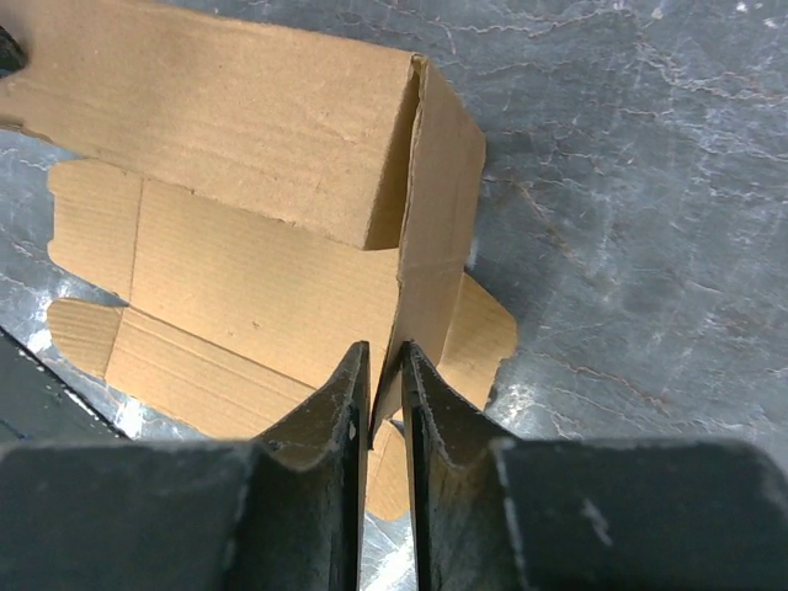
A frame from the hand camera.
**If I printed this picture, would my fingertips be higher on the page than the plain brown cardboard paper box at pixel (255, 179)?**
No.

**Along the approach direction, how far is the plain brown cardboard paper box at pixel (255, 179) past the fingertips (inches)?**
1.2 in.

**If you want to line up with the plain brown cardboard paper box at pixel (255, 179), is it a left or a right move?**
Left.

